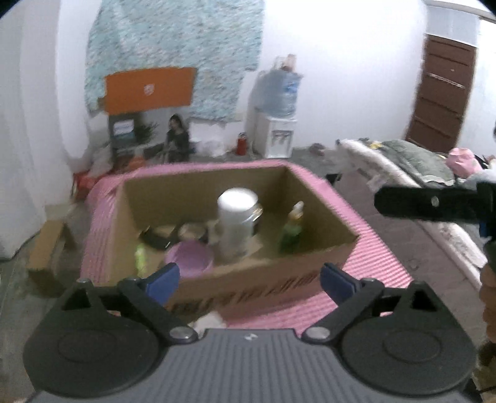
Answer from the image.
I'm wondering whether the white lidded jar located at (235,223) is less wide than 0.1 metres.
Yes.
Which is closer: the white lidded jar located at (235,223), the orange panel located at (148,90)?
white lidded jar
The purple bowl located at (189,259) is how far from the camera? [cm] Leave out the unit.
36
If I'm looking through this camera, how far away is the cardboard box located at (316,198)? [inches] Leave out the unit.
14
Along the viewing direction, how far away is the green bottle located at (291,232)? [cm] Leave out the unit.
37
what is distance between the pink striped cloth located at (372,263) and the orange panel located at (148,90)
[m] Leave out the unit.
1.11
